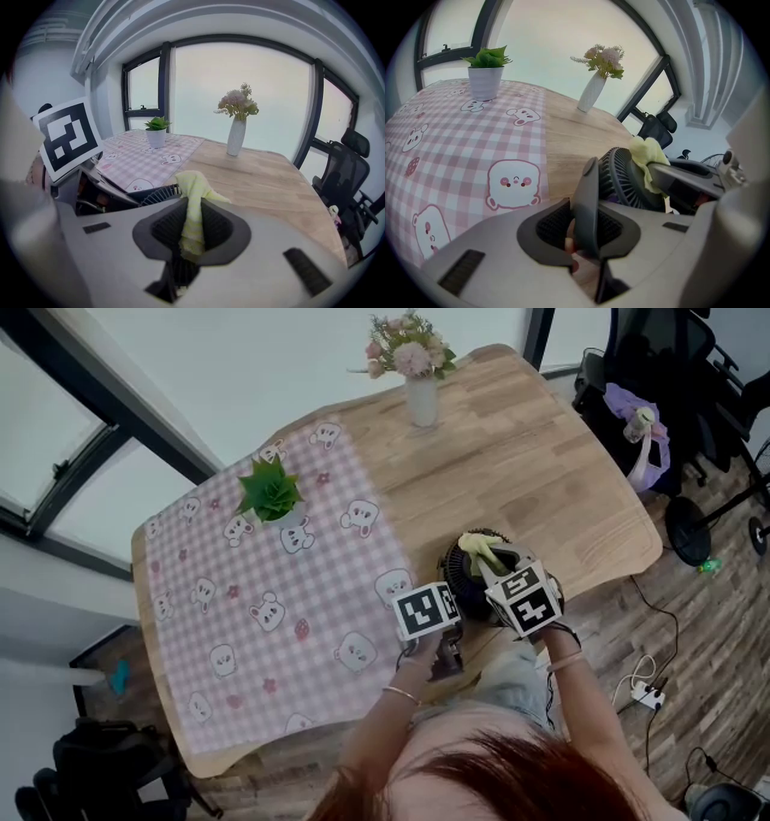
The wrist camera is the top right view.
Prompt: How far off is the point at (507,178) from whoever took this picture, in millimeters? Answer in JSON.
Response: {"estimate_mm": 111}

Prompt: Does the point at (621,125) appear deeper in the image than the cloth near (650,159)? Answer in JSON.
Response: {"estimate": true}

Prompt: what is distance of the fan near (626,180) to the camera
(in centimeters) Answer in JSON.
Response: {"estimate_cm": 11.1}

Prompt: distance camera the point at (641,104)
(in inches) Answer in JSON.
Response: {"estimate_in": 42.6}

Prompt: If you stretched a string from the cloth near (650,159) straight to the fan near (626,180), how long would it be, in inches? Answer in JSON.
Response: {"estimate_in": 1.8}

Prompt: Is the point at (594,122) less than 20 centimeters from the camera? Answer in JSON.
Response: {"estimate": false}

